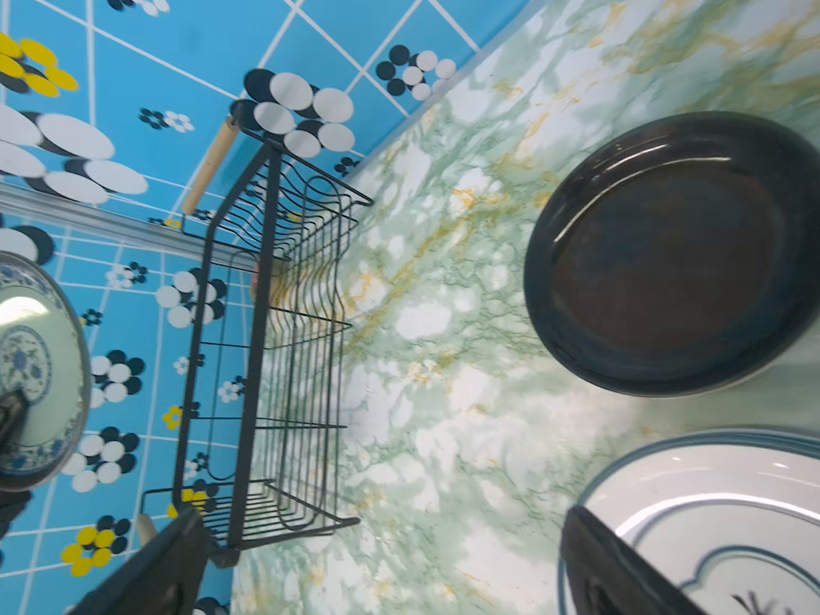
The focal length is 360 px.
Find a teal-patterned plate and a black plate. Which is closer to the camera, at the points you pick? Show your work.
Teal-patterned plate: pixel (10, 364), depth: about 26.5 cm
Black plate: pixel (684, 255), depth: about 20.5 cm
Comparison: 20.5 < 26.5
Closer: black plate
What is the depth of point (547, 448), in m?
0.275
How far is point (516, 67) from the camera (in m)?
0.350
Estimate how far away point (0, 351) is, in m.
0.265
